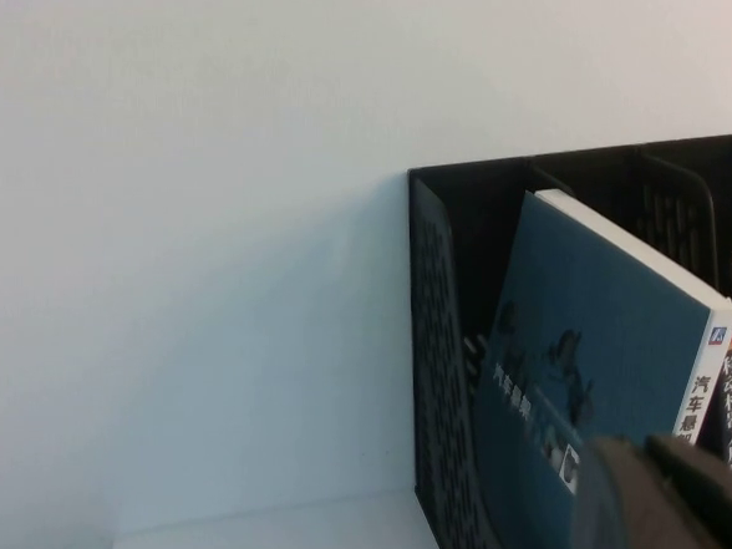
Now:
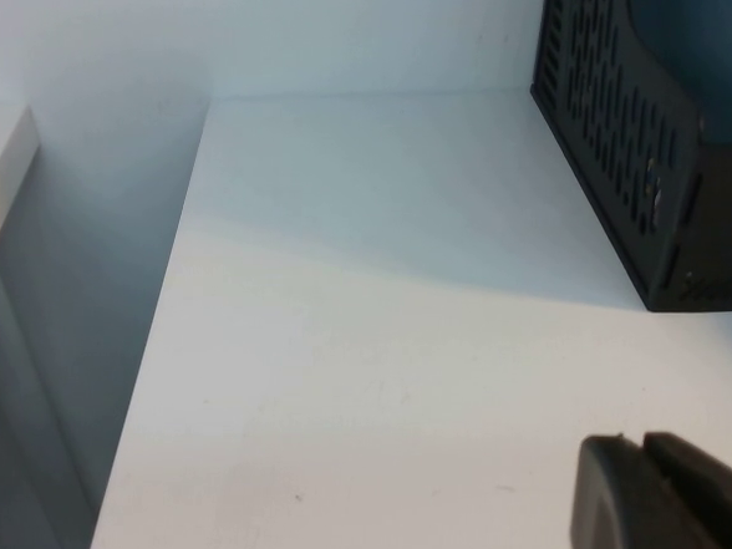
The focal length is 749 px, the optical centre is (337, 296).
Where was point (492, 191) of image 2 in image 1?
out of view
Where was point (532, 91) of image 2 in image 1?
[416, 491]
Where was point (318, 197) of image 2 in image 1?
out of view
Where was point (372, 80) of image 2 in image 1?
[270, 499]
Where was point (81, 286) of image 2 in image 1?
out of view
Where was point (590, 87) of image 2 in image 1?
[463, 535]
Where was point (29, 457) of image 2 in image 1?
out of view
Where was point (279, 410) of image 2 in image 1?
out of view
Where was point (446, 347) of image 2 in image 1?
out of view
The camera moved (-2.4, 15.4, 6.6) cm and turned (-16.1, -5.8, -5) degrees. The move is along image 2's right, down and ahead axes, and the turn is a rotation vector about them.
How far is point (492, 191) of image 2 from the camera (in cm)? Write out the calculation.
Same point in image 1: out of view, so can't triangulate
Depth by eye ≈ 48.4 cm
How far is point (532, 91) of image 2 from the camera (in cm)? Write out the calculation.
Same point in image 1: (416, 491)
Lens distortion: small
Corrected for the turn = (416, 491) rotated by (16.1, 5.8, 5) degrees = (482, 287)
Shift in y = 287 − 91 = 196 px
Pixels from centre = 287 − 296 = -9 px
Depth = (focal length × move down − pixels from centre × move ahead) ÷ shift = (749 × 15.4 − (-9) × 6.6) ÷ 196 = (11534.6 − (-59.4)) ÷ 196 = 11594 ÷ 196 = 59.2 cm
